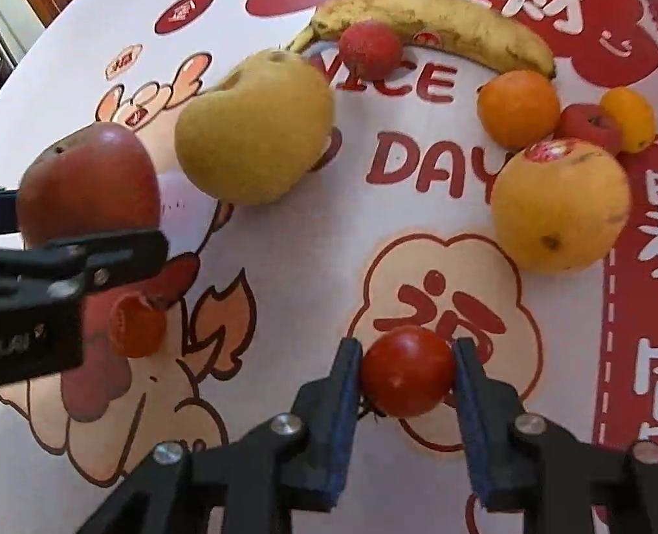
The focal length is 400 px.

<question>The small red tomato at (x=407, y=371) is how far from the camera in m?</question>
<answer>~0.104 m</answer>
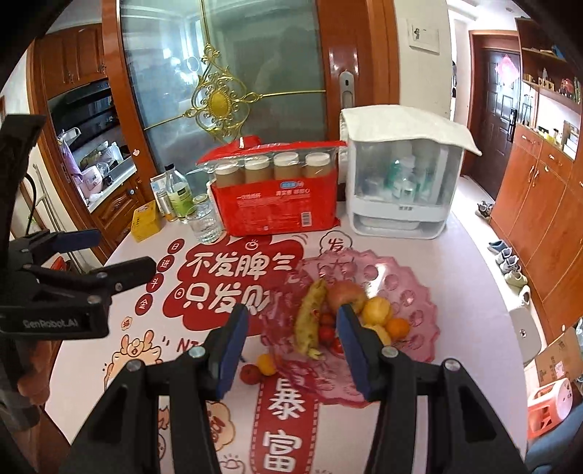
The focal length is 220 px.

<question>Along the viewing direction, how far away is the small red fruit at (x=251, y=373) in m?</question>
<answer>~0.300 m</answer>
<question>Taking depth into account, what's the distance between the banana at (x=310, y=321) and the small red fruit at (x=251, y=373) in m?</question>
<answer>~0.124 m</answer>
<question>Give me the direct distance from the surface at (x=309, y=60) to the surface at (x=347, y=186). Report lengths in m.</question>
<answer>~0.357 m</answer>
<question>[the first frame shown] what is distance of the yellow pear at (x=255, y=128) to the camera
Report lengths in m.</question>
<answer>~0.143 m</answer>
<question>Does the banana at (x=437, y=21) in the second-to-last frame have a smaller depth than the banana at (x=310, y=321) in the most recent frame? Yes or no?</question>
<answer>Yes</answer>
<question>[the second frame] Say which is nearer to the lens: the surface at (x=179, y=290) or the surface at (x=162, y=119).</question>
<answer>The surface at (x=179, y=290)</answer>
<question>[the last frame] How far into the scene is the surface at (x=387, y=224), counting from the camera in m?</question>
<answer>~0.502 m</answer>
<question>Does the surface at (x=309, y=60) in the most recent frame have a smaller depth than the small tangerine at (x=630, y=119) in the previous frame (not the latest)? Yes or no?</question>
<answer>No</answer>
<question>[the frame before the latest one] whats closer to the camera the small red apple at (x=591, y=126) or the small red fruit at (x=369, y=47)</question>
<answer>The small red apple</answer>
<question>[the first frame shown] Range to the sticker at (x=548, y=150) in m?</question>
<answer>~0.118 m</answer>
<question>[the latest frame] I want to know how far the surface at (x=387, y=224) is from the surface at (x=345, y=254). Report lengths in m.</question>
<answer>~0.174 m</answer>
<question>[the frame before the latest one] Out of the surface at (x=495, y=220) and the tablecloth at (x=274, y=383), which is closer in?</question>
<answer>The surface at (x=495, y=220)</answer>
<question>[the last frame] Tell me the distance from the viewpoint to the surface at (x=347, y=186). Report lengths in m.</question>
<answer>~0.489 m</answer>
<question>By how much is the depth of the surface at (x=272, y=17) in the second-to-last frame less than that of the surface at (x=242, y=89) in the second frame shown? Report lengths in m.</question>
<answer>0.233 m</answer>
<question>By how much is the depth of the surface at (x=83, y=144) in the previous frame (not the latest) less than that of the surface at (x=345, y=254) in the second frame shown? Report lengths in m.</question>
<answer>0.288 m</answer>
